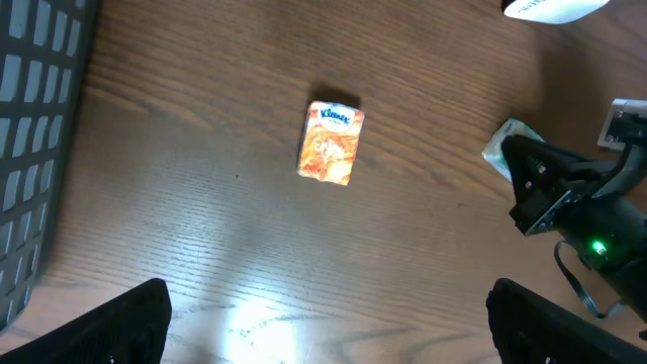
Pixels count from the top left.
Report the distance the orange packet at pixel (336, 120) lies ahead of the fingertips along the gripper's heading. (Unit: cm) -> 23.4 centimeters
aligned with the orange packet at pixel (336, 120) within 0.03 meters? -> Yes
